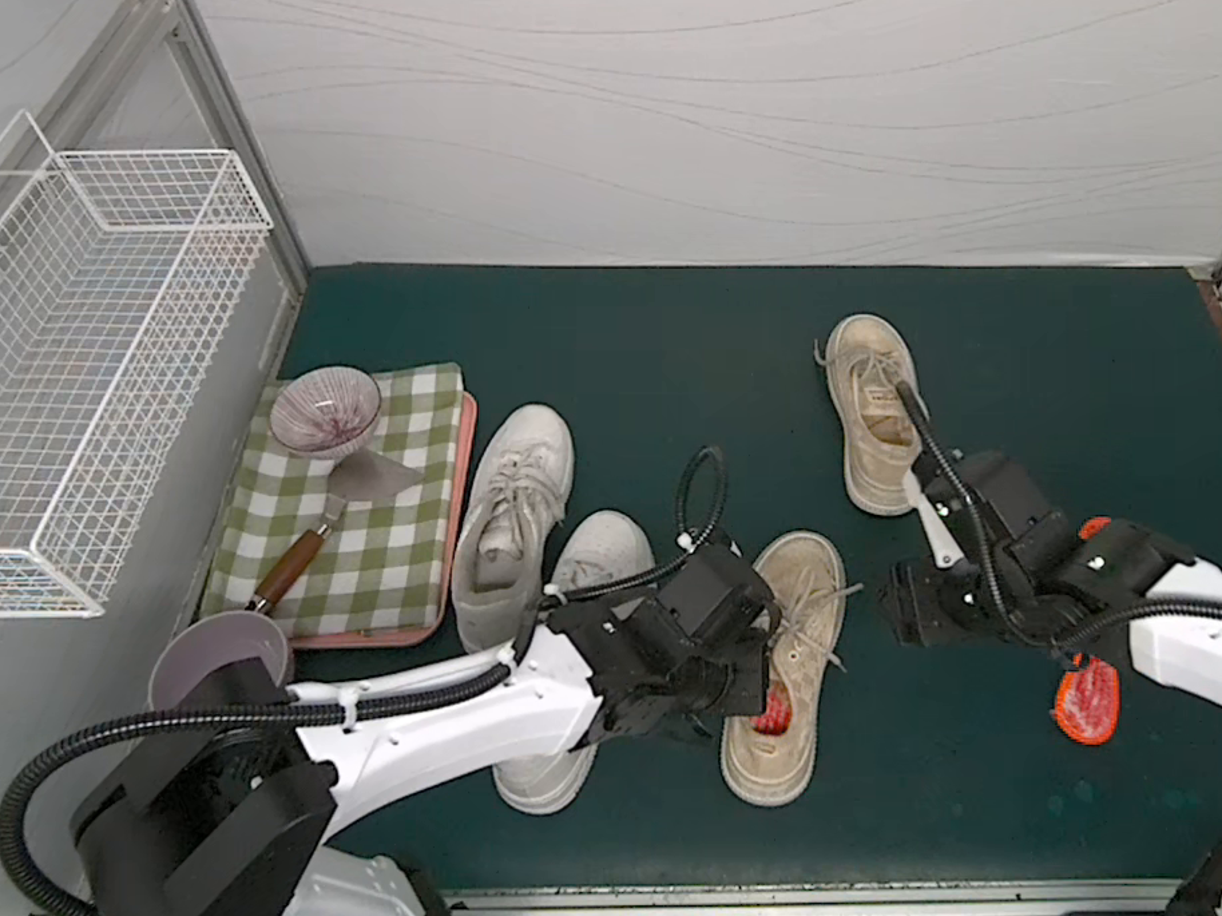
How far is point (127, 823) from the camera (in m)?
0.450
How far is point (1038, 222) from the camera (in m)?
1.199
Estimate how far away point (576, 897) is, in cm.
82.1
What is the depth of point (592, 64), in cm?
106.0
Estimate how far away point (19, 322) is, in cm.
73.6
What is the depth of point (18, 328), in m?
0.730
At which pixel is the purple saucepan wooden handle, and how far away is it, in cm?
(190, 662), 86.8 cm
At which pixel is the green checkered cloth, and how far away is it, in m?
(385, 563), 0.975 m
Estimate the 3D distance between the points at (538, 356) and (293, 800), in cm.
73.5
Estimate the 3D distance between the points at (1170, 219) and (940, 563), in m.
0.677
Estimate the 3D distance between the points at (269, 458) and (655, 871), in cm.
58.5
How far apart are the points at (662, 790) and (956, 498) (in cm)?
39.0
